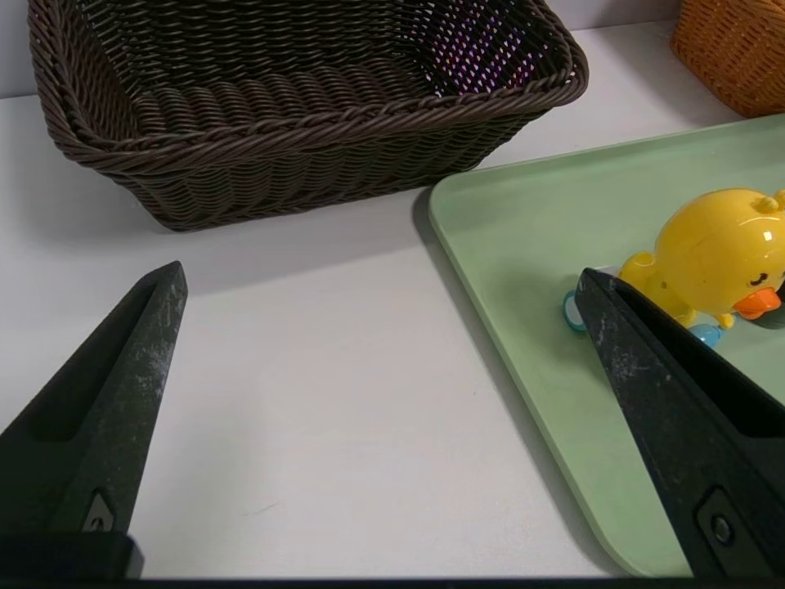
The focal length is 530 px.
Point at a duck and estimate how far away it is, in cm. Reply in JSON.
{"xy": [719, 249], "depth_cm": 22.6}
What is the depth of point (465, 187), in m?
0.376
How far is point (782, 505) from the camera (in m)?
0.065
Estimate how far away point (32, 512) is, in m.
0.063
